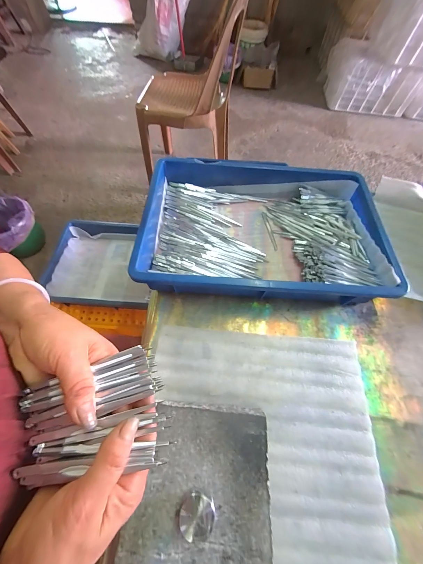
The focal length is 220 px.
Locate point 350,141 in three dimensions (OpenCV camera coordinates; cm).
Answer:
(100.3, -101.8, 159.5)

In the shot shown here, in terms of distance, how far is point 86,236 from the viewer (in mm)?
777

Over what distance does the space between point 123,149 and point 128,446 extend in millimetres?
1645

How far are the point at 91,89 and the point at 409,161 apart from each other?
103.49 inches

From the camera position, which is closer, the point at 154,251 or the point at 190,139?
the point at 154,251

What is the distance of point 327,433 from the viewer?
0.31 m

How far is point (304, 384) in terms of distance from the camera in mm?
335

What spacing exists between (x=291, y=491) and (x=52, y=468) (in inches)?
10.81

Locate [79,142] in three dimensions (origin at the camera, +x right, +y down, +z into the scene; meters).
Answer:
(-0.907, -0.960, 1.520)

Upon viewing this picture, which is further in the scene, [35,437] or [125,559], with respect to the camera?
[125,559]

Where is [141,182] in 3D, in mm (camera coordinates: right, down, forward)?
(-414, -587, 1304)

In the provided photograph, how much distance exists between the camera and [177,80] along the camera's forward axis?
109.3 cm

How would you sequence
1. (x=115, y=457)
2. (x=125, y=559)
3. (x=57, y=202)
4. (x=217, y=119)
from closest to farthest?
1. (x=115, y=457)
2. (x=125, y=559)
3. (x=217, y=119)
4. (x=57, y=202)

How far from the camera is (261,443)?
253 mm

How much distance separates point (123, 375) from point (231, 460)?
0.16m

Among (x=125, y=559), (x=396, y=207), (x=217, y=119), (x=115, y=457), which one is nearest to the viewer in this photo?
(x=115, y=457)

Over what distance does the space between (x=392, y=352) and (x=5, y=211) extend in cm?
145.6

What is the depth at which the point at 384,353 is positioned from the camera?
0.37 m

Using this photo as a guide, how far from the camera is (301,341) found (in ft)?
1.20

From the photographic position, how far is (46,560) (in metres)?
0.13

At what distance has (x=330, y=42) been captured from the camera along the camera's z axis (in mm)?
1827

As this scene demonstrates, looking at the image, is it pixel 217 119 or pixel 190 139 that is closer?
pixel 217 119

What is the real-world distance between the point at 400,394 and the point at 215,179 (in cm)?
50.6
